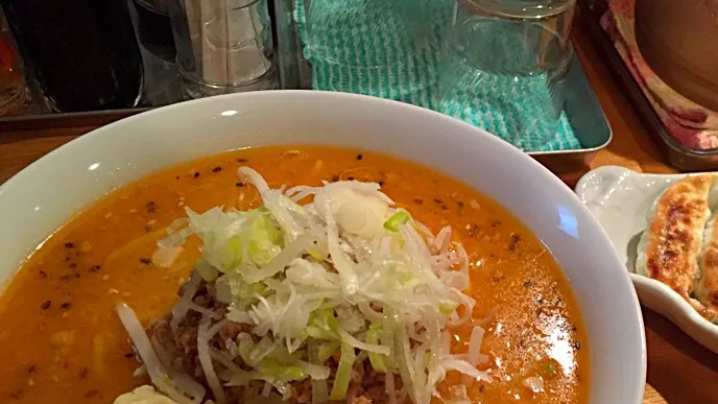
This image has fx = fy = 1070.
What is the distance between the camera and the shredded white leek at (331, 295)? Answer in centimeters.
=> Looks like 35.2 centimeters.
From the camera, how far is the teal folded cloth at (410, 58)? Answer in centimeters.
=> 53.4 centimeters from the camera.
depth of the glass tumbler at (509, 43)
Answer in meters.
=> About 0.511 meters from the camera.
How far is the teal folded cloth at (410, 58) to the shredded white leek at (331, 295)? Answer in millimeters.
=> About 218 millimeters apart.
